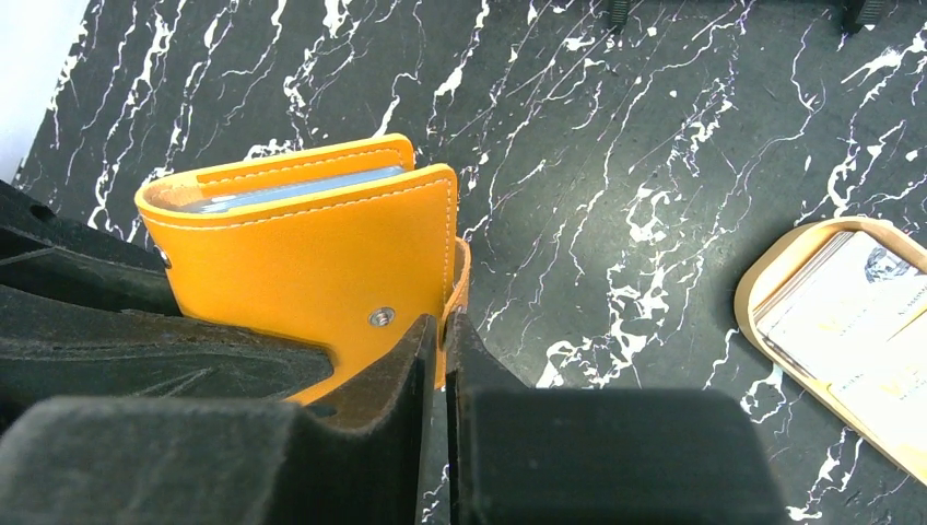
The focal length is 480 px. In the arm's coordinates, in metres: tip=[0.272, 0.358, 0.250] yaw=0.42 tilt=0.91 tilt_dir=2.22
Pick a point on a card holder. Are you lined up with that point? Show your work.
Card holder: pixel (319, 267)
Where the gripper would land if it went straight down: (532, 291)
Error right in the picture ≈ -0.024 m
Error up in the picture ≈ 0.017 m
Picture right, in the arm's axes = (cos(yaw), sin(yaw)) = (cos(0.42), sin(0.42)) = (0.913, 0.408)
Picture up, in the arm's axes = (-sin(yaw), cos(yaw)) = (-0.408, 0.913)
Move = error right × picture right + error up × picture up = -0.024 × (0.913, 0.408) + 0.017 × (-0.408, 0.913) = (-0.029, 0.006) m
New position = tip + move = (0.272, 0.358) + (-0.029, 0.006) = (0.243, 0.364) m
Distance to move = √((-0.029)² + 0.006²) = 0.030 m
Lined up (within 0.02 m)? 0.030 ≥ 0.02, so no
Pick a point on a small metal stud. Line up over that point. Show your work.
Small metal stud: pixel (380, 317)
Where the gripper would land if it went straight down: (532, 291)
Error right in the picture ≈ -0.018 m
Error up in the picture ≈ 0.002 m
Picture right, in the arm's axes = (cos(yaw), sin(yaw)) = (cos(0.42), sin(0.42)) = (0.913, 0.408)
Picture up, in the arm's axes = (-sin(yaw), cos(yaw)) = (-0.408, 0.913)
Move = error right × picture right + error up × picture up = -0.018 × (0.913, 0.408) + 0.002 × (-0.408, 0.913) = (-0.017, -0.006) m
New position = tip + move = (0.272, 0.358) + (-0.017, -0.006) = (0.255, 0.352) m
Distance to move = √((-0.017)² + (-0.006)²) = 0.018 m
Already lined up (within 0.02 m)? 0.018 < 0.02, so yes
